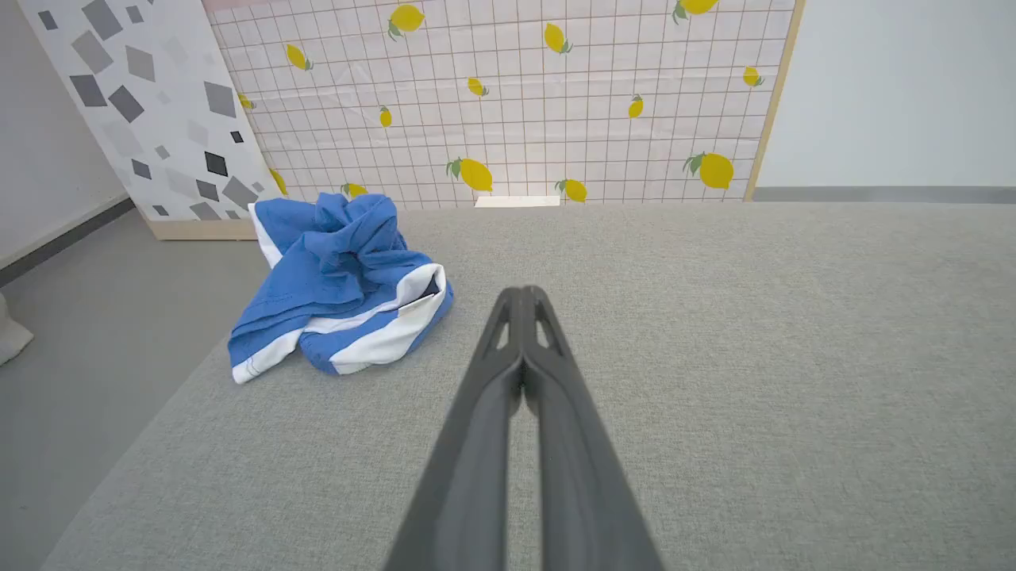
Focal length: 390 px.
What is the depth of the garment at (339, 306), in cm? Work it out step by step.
Actual span ≈ 14.5 cm
Opposite edges: (329, 194), (345, 374)
Span in the image = √((345 - 329)² + (374 - 194)²) = 181 px
Depth = focal length · actual span / span in the image = 390 · 14.5 / 181 = 31.2 cm
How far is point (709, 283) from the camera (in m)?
0.332
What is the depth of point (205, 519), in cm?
22.4
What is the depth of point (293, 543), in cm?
21.0
